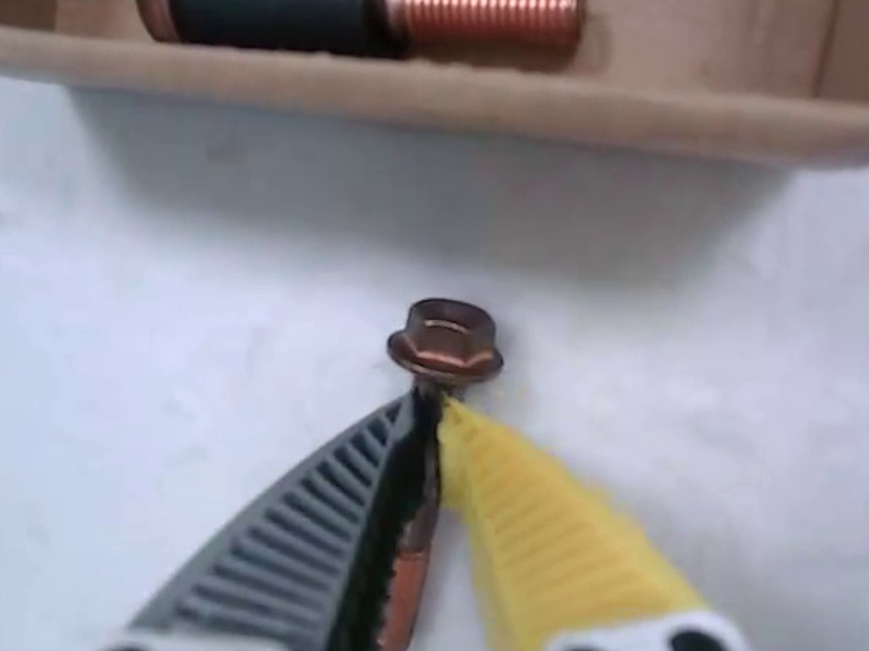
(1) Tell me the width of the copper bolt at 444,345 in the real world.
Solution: My estimate is 1.8 cm.
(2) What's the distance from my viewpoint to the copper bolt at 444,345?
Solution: 11.5 cm or so.
